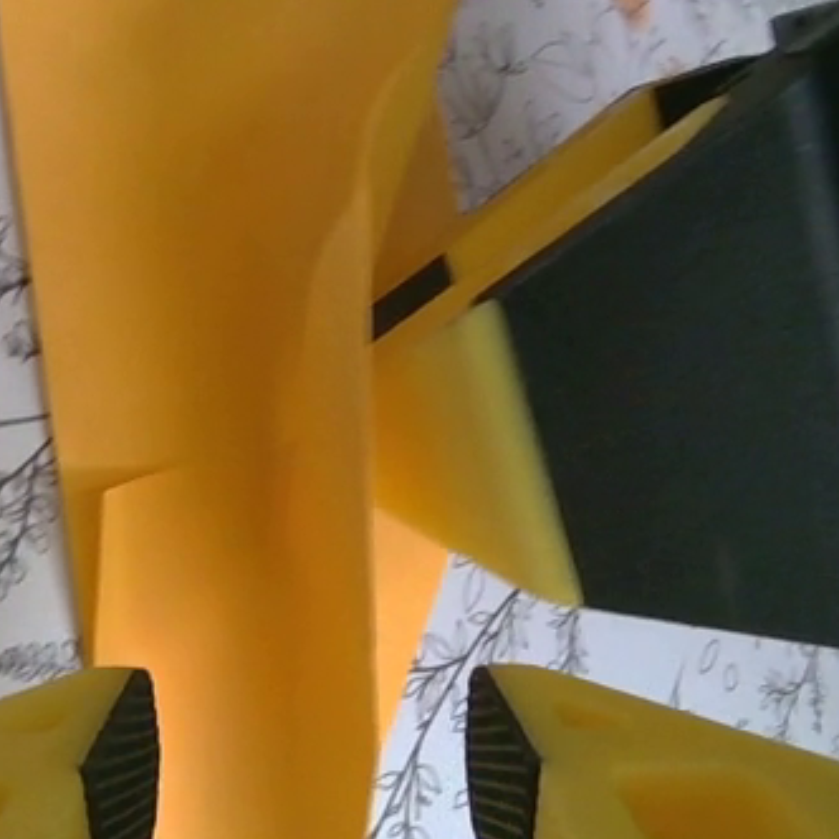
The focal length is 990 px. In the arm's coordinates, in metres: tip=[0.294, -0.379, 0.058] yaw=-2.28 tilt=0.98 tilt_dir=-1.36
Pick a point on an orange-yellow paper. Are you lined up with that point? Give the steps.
Orange-yellow paper: pixel (221, 41)
Spot straight below the gripper: (91, 689)
Gap right in the picture: about 0.014 m
Gap up in the picture: about 0.094 m
Picture right, in the arm's axes = (cos(yaw), sin(yaw)) = (cos(-2.28), sin(-2.28)) = (-0.651, -0.759)
Picture up, in the arm's axes = (-sin(yaw), cos(yaw)) = (0.759, -0.651)
Move = gap right * picture right + gap up * picture up = 0.014 * (-0.651, -0.759) + 0.094 * (0.759, -0.651) = (0.062, -0.072) m
Goal = tip + move = (0.294, -0.379) + (0.062, -0.072) = (0.356, -0.451) m
Distance to move = sqrt(0.062^2 + (-0.072)^2) = 0.095 m
Lined up (within 0.02 m)? 0.095 >= 0.02, so no
